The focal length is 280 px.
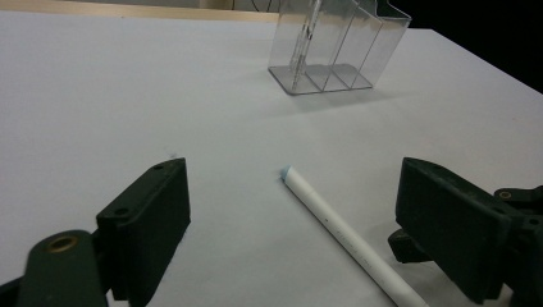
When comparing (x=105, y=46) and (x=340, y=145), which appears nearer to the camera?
(x=340, y=145)

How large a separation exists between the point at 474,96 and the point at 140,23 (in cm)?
46.4

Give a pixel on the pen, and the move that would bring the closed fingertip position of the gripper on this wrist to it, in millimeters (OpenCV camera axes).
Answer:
[346,236], offset (38, 44, 61)

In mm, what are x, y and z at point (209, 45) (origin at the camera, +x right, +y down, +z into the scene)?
(-75, -131, 335)

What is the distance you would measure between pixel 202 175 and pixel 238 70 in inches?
6.16

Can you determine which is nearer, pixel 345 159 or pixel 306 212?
pixel 306 212

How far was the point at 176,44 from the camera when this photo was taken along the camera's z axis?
320 mm

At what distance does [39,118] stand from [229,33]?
0.808 feet

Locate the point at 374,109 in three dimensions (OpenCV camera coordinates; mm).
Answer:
(116, -50, 312)

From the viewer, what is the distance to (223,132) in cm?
23.1

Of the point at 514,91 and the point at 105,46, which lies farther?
the point at 514,91

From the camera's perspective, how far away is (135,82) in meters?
0.252

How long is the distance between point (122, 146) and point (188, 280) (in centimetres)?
10.9

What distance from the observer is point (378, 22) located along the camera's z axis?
0.270 metres

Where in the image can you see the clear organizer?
[340,44]

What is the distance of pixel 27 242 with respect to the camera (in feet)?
0.459

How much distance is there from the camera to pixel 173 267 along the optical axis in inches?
5.80

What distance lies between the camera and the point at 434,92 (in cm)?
37.9

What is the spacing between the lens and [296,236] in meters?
0.178
